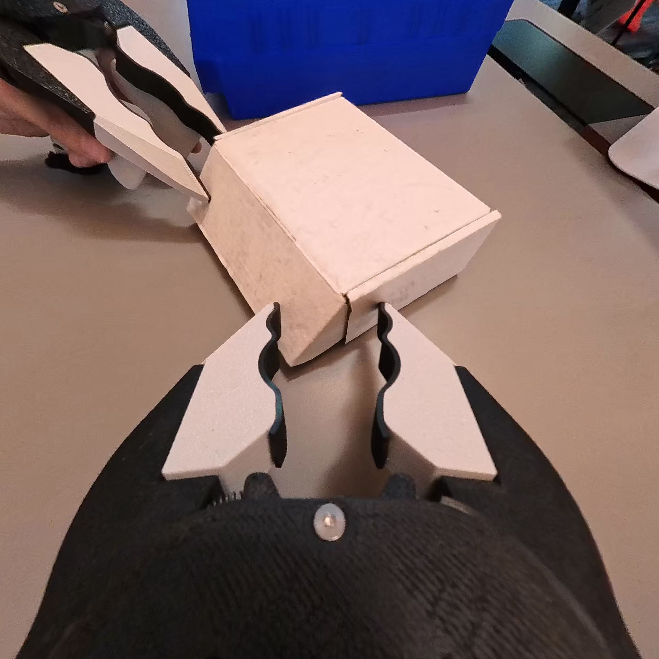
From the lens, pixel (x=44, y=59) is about 14.5 cm away.
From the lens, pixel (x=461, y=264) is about 18.5 cm away.
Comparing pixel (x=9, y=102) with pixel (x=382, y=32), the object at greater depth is pixel (x=382, y=32).
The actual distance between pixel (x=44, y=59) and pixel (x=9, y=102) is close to 5.0 cm.
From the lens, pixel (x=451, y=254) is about 15.5 cm away.
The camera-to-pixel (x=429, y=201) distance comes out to 15.8 cm.
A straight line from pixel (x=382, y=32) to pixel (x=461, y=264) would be 23.0 cm long.
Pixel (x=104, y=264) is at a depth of 20.1 cm.
